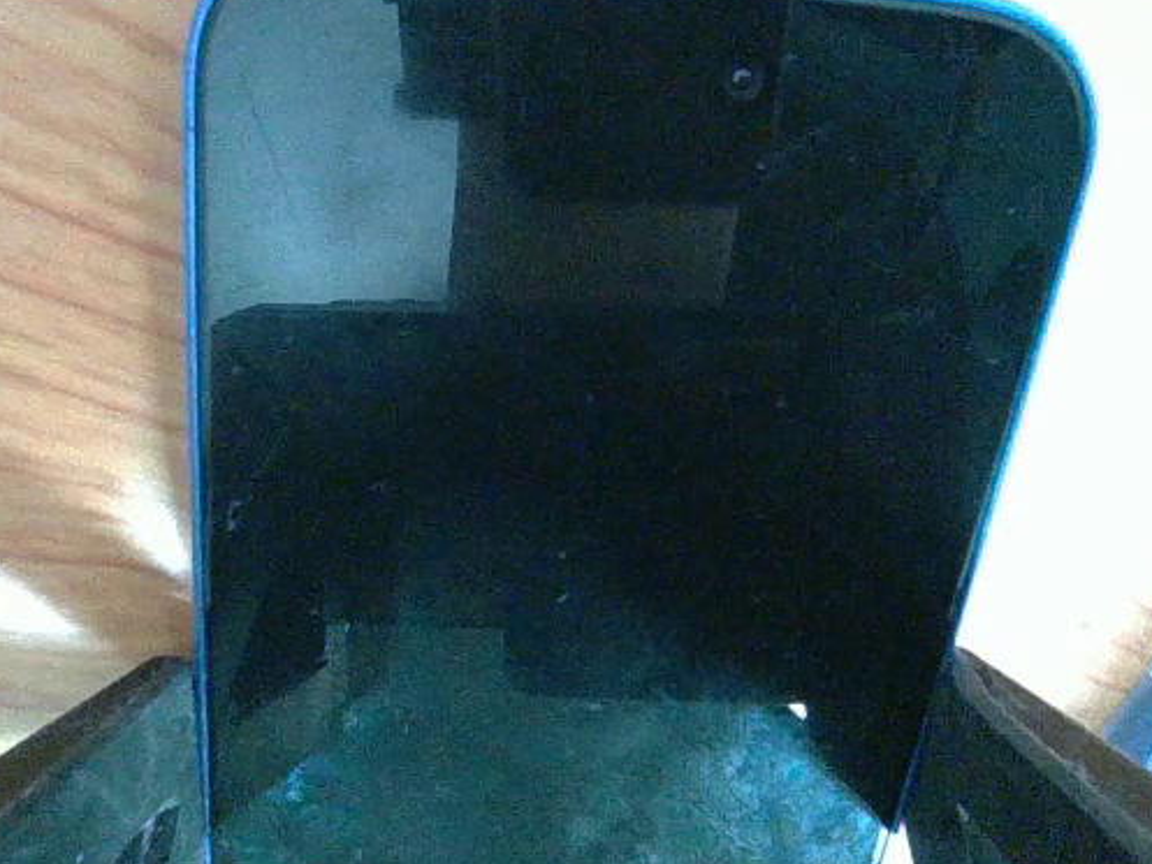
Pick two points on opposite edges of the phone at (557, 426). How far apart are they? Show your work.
Actual size ≈ 7.0 cm
Endpoints: (193, 426), (1009, 426)
Apparent size = 1009 - 193 = 816 px
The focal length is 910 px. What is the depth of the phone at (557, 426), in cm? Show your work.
Distance = focal length × actual size / apparent size = 910 × 7.0 / 816 = 7.8 cm
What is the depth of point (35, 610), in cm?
8.8
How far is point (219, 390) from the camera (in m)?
0.08
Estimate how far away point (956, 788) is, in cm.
8.0
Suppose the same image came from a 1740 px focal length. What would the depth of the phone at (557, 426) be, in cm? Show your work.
Distance = focal length × actual size / apparent size = 1740 × 7.0 / 816 = 14.9 cm
